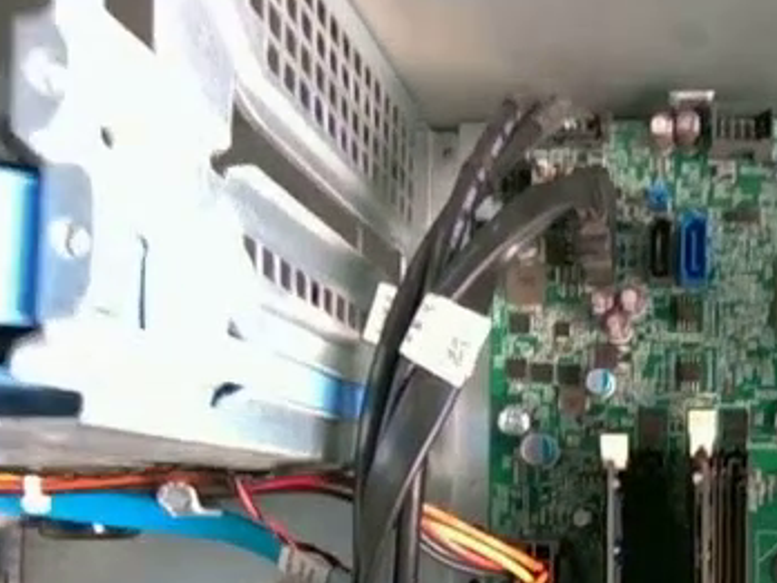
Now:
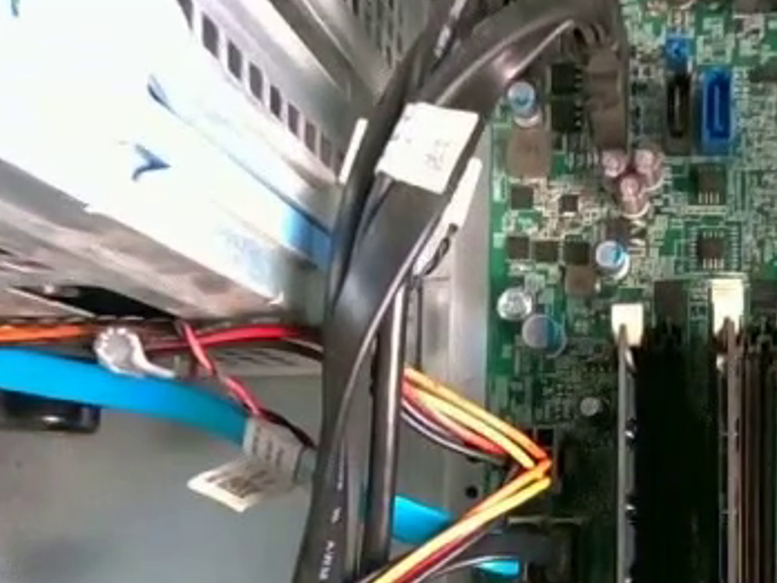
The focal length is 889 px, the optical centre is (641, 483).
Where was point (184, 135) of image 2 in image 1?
[251, 354]
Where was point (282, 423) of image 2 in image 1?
[314, 550]
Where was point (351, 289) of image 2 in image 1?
[383, 455]
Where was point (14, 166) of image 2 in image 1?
[137, 435]
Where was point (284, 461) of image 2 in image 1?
[315, 579]
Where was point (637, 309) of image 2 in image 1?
[623, 439]
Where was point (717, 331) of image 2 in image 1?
[693, 454]
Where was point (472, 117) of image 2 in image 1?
[485, 318]
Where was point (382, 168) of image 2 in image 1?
[406, 352]
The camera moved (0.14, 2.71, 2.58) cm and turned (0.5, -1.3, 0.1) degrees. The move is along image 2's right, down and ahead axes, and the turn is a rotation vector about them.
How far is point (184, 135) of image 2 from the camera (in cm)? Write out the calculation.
Same point in image 1: (251, 354)
Lens distortion: small
With the camera's turn undone = (251, 354) rotated by (-0.5, 1.3, -0.1) degrees = (275, 364)
Shift in y = 364 − 135 = 229 px
Pixels from centre = 364 − 483 = -119 px
Depth = (focal length × move down − pixels from centre × move ahead) ÷ shift = (889 × 2.71 − (-119) × 2.58) ÷ 229 = (2409.19 − (-307.02)) ÷ 229 = 2716.21 ÷ 229 = 11.9 cm
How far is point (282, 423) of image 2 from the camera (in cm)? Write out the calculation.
Same point in image 1: (314, 550)
Lens distortion: small
With the camera's turn undone = (314, 550) rotated by (-0.5, 1.3, -0.1) degrees = (337, 558)
Shift in y = 558 − 423 = 135 px
Pixels from centre = 558 − 483 = 75 px
Depth = (focal length × move down − pixels from centre × move ahead) ÷ shift = (889 × 2.71 − 75 × 2.58) ÷ 135 = (2409.19 − 193.5) ÷ 135 = 2215.69 ÷ 135 = 16.4 cm
